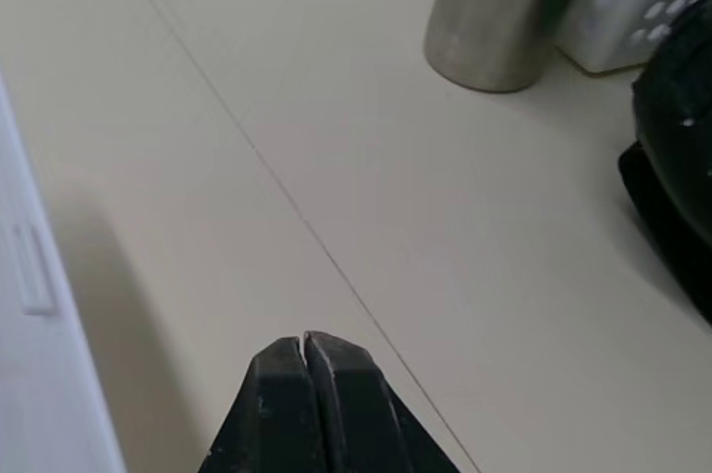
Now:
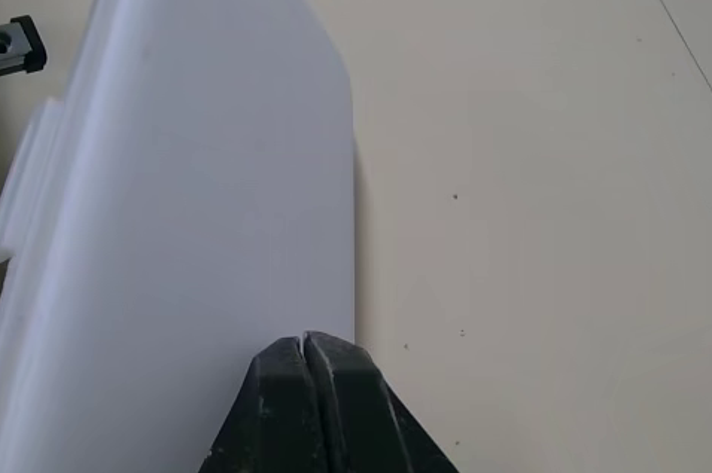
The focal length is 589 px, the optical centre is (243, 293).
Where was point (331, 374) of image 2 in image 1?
on the gripper
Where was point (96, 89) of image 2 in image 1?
moved
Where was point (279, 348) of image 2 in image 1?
on the gripper
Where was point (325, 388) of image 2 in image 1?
on the gripper
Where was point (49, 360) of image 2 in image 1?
moved
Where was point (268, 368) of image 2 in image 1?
on the gripper
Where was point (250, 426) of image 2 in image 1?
on the gripper
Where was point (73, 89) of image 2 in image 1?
moved
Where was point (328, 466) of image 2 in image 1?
on the gripper
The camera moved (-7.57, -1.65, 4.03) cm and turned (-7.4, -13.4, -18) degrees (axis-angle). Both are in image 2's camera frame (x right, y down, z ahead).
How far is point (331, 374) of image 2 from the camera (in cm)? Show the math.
Same point in image 1: it moves with the camera, so can't triangulate
Depth ~ 7.4 cm
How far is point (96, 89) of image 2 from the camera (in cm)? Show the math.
Same point in image 1: it moved, so can't triangulate
Depth ~ 8.4 cm
